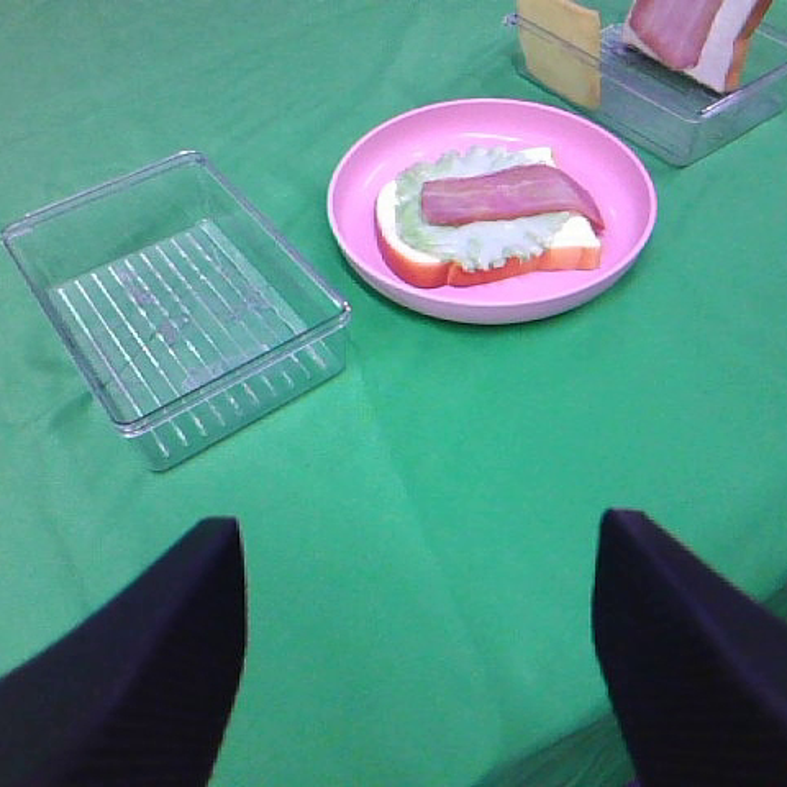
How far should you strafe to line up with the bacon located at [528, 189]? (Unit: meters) 0.079 m right
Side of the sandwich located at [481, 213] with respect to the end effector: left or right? right
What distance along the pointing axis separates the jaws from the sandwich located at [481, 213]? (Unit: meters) approximately 0.407 m
